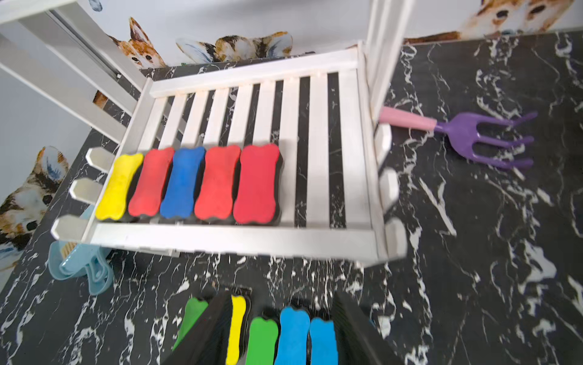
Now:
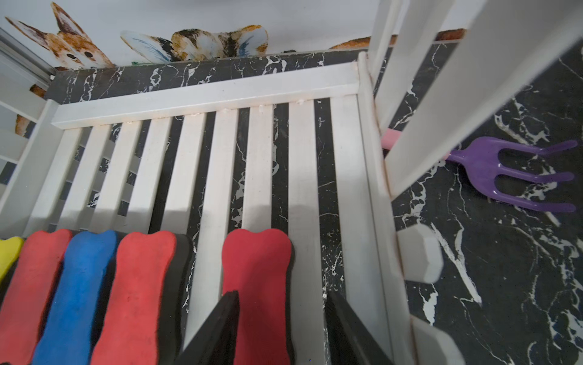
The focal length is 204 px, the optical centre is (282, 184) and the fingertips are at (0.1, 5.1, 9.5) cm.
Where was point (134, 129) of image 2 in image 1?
[204, 95]
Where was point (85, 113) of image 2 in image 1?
[172, 85]
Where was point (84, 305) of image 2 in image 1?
[188, 183]
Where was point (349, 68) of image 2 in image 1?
[352, 51]
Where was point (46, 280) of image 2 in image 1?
[162, 172]
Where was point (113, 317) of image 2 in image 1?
[206, 187]
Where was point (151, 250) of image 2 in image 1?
[226, 154]
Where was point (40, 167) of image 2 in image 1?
[143, 120]
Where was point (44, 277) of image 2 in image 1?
[161, 171]
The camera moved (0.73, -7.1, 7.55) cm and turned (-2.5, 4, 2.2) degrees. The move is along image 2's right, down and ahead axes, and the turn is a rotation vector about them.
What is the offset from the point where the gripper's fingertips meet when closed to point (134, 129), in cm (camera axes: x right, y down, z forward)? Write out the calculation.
Match in image 1: (204, 95)
Lens distortion: small
With the camera's turn undone = (204, 95) rotated by (2.5, -4, -2.2) degrees = (182, 85)
Shift in x = 182 - 134 = 48 px
Pixels from centre = 182 - 282 = -100 px
Depth = (focal length * move right - pixels from centre * move ahead) / shift = (204 * 0.73 - (-100) * 7.55) / 48 = (148.92 - (-755)) / 48 = 903.92 / 48 = 18.8 cm
Right of the camera ≈ -13.7 cm
Down from the camera ≈ -4.8 cm
Offset = (right, down, depth) - fingertips = (-13.7, -4.8, 18.8) - (0.1, 5.1, 9.5) = (-13.8, -9.9, 9.3) cm
Between the fingers? no
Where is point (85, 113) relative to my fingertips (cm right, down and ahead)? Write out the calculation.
Match in image 1: (172, 85)
Lens distortion: small
With the camera's turn undone = (172, 85) rotated by (2.5, -4, -2.2) degrees = (146, 74)
Shift in x = 146 - 85 = 61 px
Pixels from centre = 146 - 282 = -136 px
Depth = (focal length * move right - pixels from centre * move ahead) / shift = (204 * 0.73 - (-136) * 7.55) / 61 = (148.92 - (-1026.8)) / 61 = 1175.72 / 61 = 19.3 cm
Right of the camera ≈ -18.6 cm
Down from the camera ≈ -6.3 cm
Offset = (right, down, depth) - fingertips = (-18.6, -6.3, 19.3) - (0.1, 5.1, 9.5) = (-18.7, -11.4, 9.8) cm
Between the fingers? no
